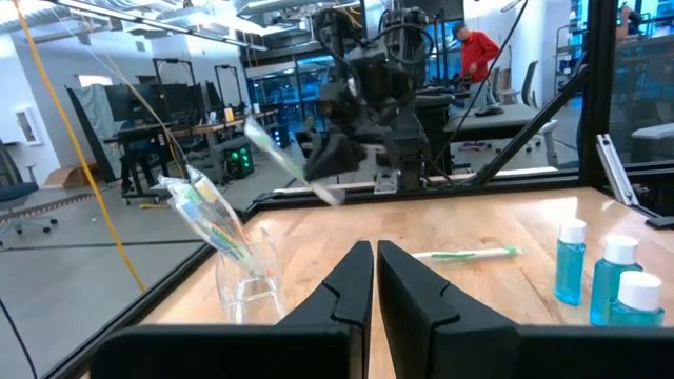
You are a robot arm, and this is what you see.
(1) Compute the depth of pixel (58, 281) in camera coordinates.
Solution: Roughly 250.1 cm from the viewpoint.
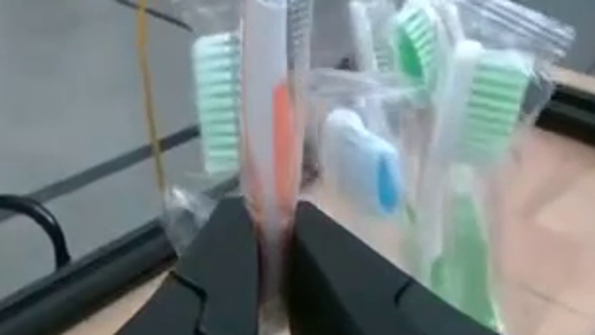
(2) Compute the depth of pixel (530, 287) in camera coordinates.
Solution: Roughly 36.7 cm from the viewpoint.
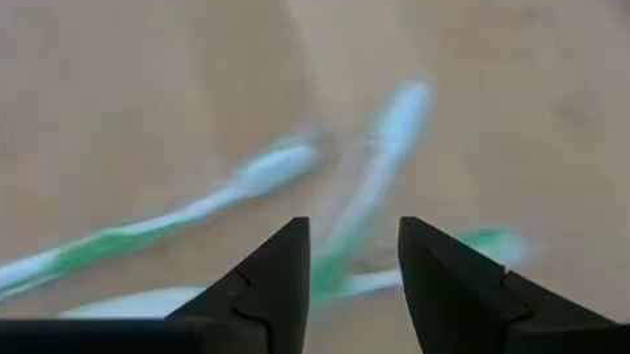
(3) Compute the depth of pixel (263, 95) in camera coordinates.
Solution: Roughly 18.5 cm from the viewpoint.
